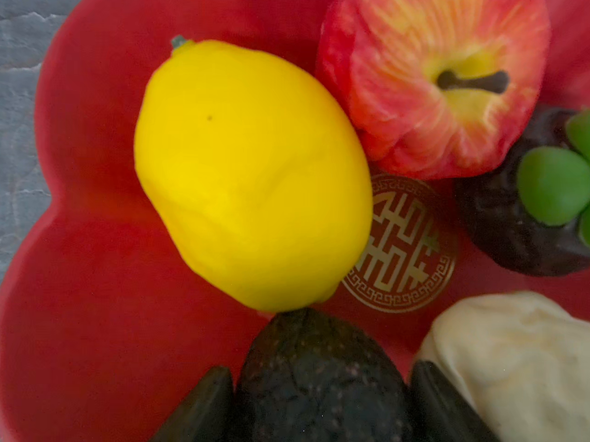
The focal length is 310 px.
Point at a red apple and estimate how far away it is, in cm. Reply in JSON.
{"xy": [433, 66], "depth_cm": 7.9}
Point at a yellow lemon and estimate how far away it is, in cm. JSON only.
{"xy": [252, 176], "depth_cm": 8.1}
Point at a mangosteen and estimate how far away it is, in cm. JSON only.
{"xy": [510, 224], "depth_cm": 10.6}
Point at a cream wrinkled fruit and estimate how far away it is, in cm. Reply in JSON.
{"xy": [558, 381], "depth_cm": 8.2}
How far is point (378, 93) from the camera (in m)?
0.083
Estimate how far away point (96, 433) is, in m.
0.085
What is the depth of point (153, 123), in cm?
8.7
